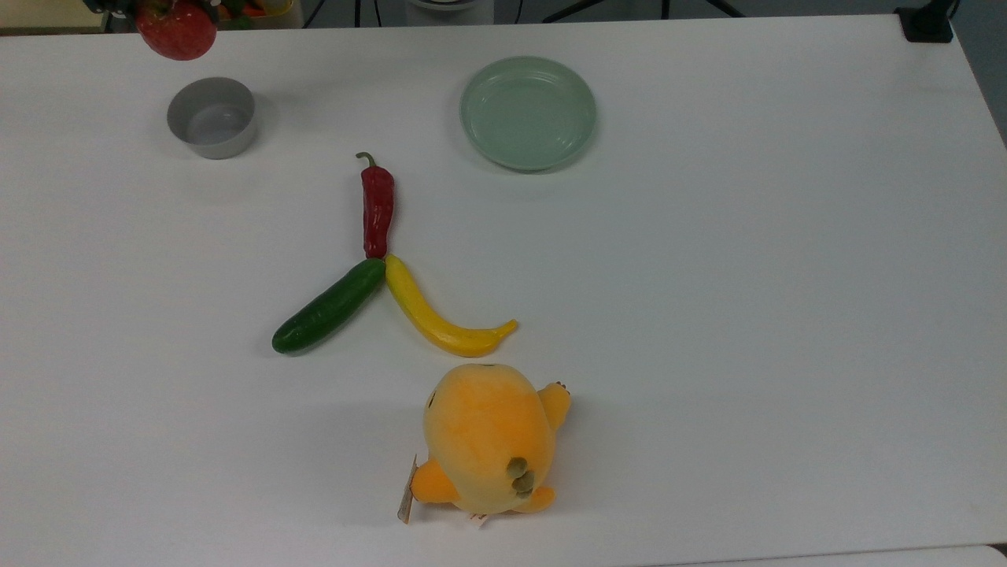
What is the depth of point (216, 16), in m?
0.77
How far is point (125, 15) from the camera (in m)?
0.73
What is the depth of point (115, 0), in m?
0.70
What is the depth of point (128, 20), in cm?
74.3
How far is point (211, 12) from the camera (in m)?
0.76
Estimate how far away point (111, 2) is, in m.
0.72
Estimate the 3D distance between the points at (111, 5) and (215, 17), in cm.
10.1
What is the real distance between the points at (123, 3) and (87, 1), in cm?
3.3
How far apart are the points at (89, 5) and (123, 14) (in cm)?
3.3
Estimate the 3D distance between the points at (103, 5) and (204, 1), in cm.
9.9
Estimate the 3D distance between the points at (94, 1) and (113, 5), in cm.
1.8
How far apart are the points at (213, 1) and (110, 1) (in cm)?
9.9
